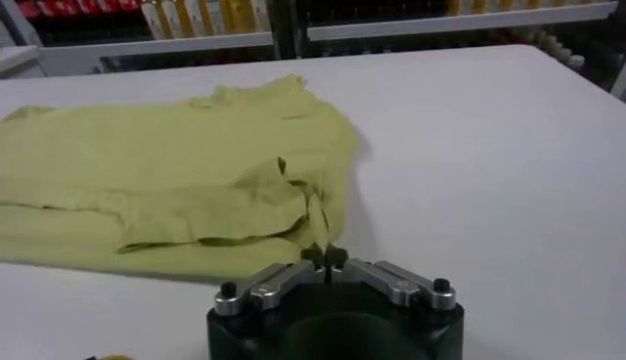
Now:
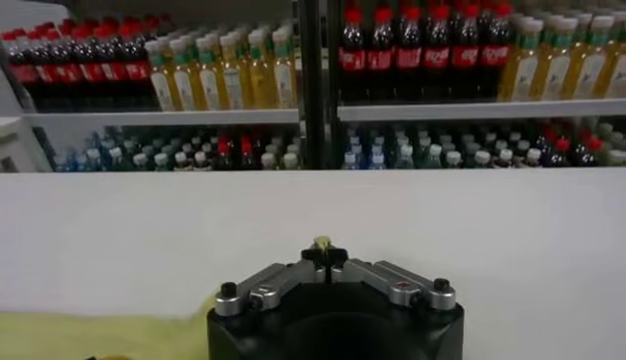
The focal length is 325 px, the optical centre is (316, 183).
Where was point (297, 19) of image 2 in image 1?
out of view
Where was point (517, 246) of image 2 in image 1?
[390, 89]
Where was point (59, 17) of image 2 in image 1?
out of view
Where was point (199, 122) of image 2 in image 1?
[187, 49]
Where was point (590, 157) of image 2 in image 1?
hidden
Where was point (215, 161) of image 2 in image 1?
hidden
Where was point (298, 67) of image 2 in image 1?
out of view
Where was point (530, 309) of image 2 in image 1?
[379, 113]
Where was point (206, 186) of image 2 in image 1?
[194, 75]
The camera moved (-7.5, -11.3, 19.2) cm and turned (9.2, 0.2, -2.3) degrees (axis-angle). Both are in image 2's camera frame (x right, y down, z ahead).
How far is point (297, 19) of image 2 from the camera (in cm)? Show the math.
In image 1: out of view, so can't triangulate
Depth by eye ~ 70.8 cm
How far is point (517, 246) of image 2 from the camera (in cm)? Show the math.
In image 1: (390, 89)
Lens distortion: small
Corrected for the turn = (390, 89) rotated by (-9.2, -0.2, 2.3) degrees = (389, 146)
Shift in x = 389 - 517 = -128 px
Pixels from centre = 389 - 316 = 73 px
Depth = (focal length * move right - pixels from centre * move ahead) / shift = (325 * (-7.5) - 73 * 19.2) / (-128) = (-2437.5 - 1401.6) / (-128) = -3839.1 / (-128) = 30.0 cm
